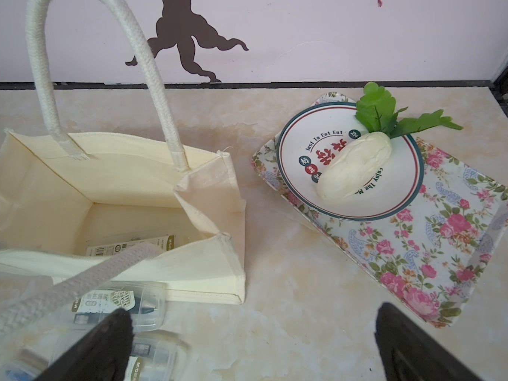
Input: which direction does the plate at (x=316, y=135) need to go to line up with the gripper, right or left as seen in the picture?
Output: Left.
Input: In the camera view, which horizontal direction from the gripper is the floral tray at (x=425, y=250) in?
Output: Right.
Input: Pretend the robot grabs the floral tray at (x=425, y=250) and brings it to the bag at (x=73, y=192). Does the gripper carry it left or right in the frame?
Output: Left.
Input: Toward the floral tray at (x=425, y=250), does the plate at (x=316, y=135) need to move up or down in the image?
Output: Down.
